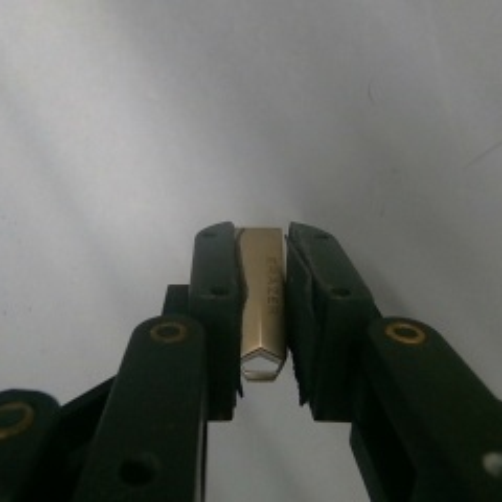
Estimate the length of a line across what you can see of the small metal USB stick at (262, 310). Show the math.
Actual size ~ 3.2 cm
Edge pixels: (262, 229), (262, 381)
Apparent size = 381 - 229 = 152 px
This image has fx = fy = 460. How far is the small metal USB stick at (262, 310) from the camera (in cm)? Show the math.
Distance from the camera = focal length * actual size / apparent size = 460 * 3.2 / 152 = 9.7 cm
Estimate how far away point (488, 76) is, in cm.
13.9
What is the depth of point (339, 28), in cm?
14.6
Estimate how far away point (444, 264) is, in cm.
13.2
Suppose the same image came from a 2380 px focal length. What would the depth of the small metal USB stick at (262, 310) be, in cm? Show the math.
Distance from the camera = focal length * actual size / apparent size = 2380 * 3.2 / 152 = 50.1 cm
